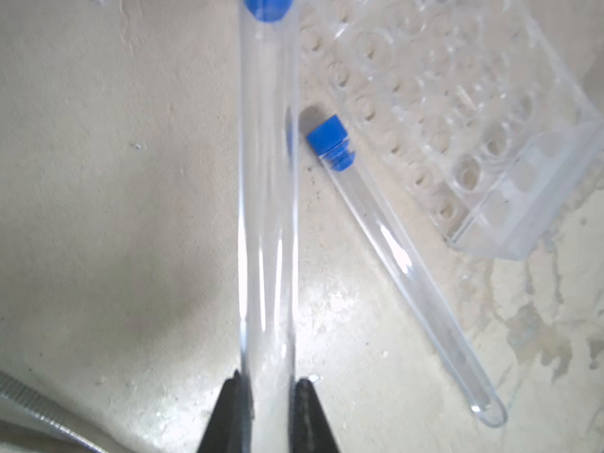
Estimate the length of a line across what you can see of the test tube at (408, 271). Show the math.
True size ≈ 17.2 cm
Edges: (320, 124), (500, 425)
Size in pixels = √((500 - 320)² + (425 - 124)²) = 351 px
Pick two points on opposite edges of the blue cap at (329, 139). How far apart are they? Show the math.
True size ≈ 2.1 cm
Edges: (320, 125), (348, 166)
Size in pixels = √((348 - 320)² + (166 - 125)²) = 50 px
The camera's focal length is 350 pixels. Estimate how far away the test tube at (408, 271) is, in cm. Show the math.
Depth = focal length × true size / size in pixels = 350 × 17.2 / 351 = 17.2 cm
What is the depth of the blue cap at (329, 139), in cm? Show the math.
Depth = focal length × true size / size in pixels = 350 × 2.1 / 50 = 14.7 cm
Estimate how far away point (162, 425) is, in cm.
13.9
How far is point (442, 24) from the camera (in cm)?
17.2
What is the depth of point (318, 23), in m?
0.16
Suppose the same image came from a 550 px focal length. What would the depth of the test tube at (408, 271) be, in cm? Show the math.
Depth = focal length × true size / size in pixels = 550 × 17.2 / 351 = 27.0 cm
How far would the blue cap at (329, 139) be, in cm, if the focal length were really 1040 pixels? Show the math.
Depth = focal length × true size / size in pixels = 1040 × 2.1 / 50 = 43.7 cm
